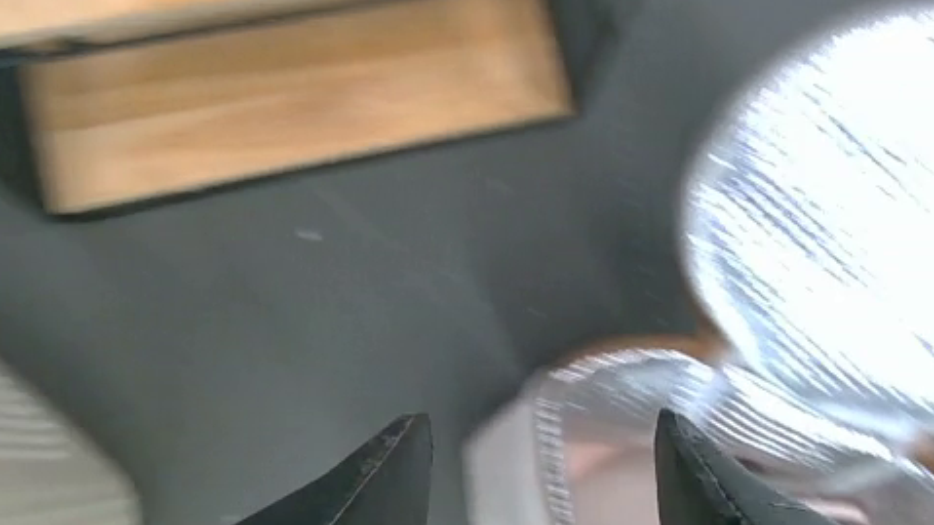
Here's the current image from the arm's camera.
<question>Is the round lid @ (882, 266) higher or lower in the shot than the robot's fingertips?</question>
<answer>In the shot, the round lid @ (882, 266) appears higher than the robot's fingertips.</answer>
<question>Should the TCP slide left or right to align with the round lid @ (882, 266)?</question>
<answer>The answer is right.</answer>
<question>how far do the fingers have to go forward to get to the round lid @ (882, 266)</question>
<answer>12.5 centimeters more.</answer>
